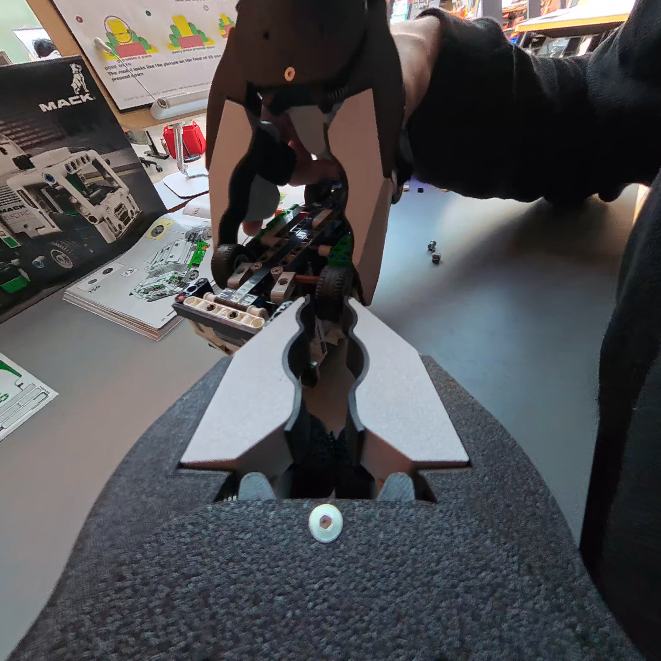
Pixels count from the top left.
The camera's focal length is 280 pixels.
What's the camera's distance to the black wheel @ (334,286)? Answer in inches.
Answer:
About 5.5 in.
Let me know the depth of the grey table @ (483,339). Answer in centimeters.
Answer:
About 22.1 cm.
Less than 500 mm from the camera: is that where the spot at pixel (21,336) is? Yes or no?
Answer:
Yes.
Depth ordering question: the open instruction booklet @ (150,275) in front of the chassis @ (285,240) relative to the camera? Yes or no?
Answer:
No.
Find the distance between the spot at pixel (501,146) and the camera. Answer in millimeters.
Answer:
About 241 mm.
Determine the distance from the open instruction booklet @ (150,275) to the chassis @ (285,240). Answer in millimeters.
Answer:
About 235 mm.
